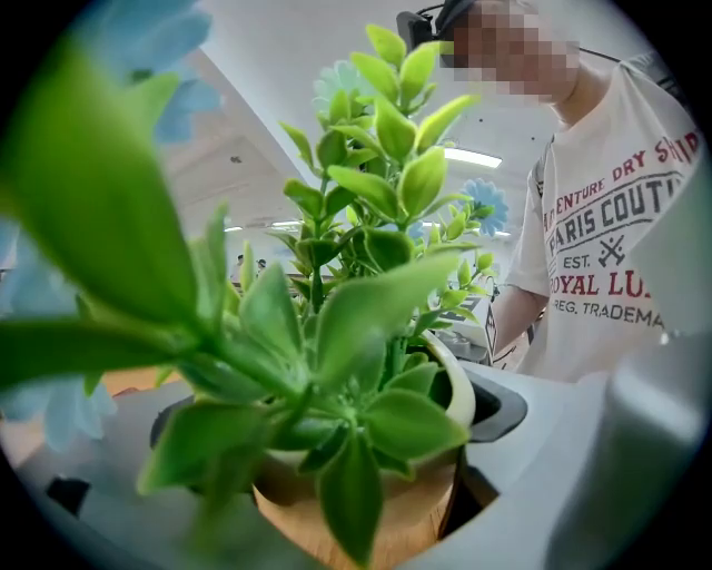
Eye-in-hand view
Which of these two is further from the camera: the surface at (246, 157), the surface at (278, 145)? Answer in a sentence.
That's the surface at (246, 157).
Which has the larger distance to the camera, the surface at (245, 159) or the surface at (279, 144)? Answer in a sentence.
The surface at (245, 159) is further away.
The surface at (237, 193) or the surface at (320, 254): which one is nearer the camera? Answer in a sentence.
The surface at (320, 254) is closer to the camera.
If you stretched a string from the surface at (246, 157) straight to the surface at (320, 254), how long would it be? Answer in a sentence.
My estimate is 3.63 metres.
